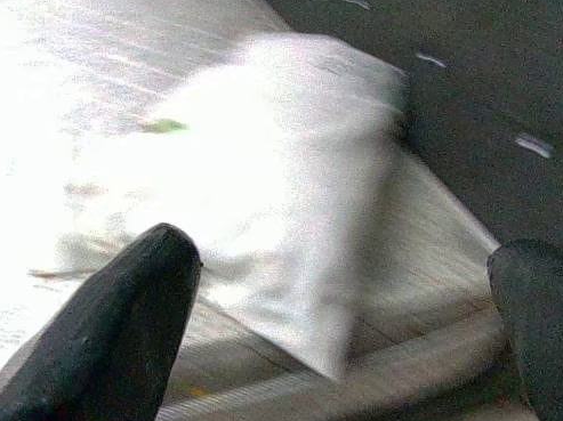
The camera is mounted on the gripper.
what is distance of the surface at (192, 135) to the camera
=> approx. 54.0 centimetres
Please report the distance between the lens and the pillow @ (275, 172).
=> approx. 50.2 centimetres
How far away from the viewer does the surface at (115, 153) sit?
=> approx. 53.6 centimetres
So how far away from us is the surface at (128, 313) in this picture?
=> approx. 6.9 centimetres
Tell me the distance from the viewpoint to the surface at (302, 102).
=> approx. 60.2 centimetres
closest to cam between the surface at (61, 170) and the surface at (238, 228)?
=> the surface at (238, 228)
